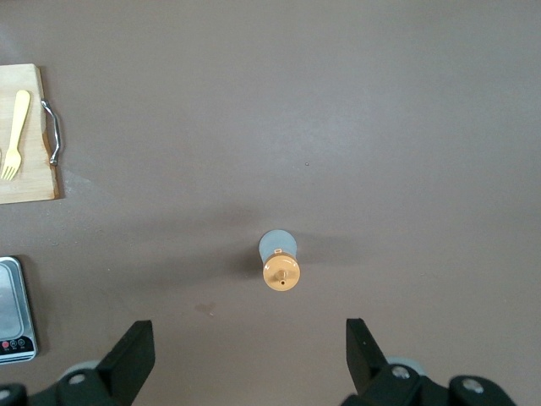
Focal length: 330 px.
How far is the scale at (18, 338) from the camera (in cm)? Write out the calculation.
True size ≈ 19.2 cm
Edges: (18, 262), (18, 361)
Size in pixels = 361 − 262 = 99 px
Depth = focal length × true size ÷ size in pixels = 330 × 19.2 ÷ 99 = 64.0 cm
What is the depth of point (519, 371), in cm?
66.6
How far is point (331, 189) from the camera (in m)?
0.618
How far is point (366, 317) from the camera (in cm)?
64.7
